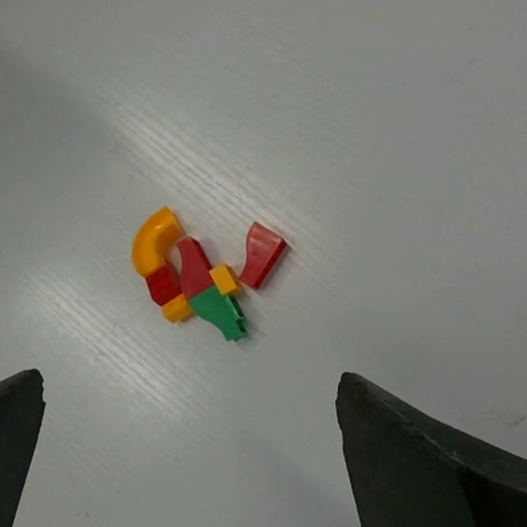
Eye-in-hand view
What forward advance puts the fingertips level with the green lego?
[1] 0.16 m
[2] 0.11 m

[2] 0.11 m

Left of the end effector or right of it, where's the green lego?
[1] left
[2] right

[2] right

